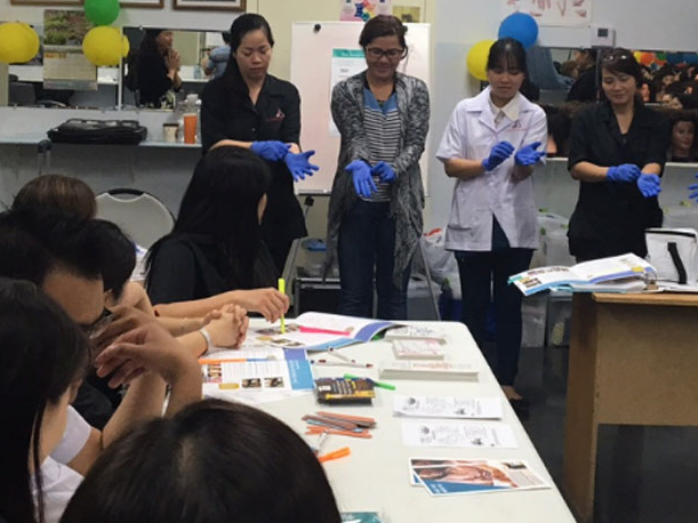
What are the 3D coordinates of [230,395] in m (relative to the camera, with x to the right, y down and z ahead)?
(-0.25, 0.28, 2.65)

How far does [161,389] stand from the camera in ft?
7.56

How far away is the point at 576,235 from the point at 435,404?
246 centimetres

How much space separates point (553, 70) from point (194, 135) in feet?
6.16

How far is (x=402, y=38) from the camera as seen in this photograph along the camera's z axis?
4884 mm

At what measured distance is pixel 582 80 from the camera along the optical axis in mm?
6466

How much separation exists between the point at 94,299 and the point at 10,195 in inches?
174

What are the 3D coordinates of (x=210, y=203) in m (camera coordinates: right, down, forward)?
(-0.36, -0.15, 3.29)

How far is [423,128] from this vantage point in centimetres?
503

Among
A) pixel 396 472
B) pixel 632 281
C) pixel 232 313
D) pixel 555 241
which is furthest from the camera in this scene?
pixel 555 241

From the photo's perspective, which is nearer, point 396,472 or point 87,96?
point 396,472

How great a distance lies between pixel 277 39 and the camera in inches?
254

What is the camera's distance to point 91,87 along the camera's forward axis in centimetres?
653

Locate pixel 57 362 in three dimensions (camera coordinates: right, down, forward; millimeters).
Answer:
(-327, 113, 1427)

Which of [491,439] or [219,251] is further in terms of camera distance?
[219,251]

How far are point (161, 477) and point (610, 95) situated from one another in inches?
162

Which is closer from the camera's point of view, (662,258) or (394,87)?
(662,258)

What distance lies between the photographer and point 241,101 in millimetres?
4933

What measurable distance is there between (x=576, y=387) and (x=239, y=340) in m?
1.46

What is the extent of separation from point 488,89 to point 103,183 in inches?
94.6

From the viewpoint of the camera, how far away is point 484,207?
16.5ft

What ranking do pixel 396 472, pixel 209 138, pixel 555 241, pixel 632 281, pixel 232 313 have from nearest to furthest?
pixel 396 472 → pixel 232 313 → pixel 632 281 → pixel 209 138 → pixel 555 241

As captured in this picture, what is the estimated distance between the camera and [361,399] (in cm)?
263
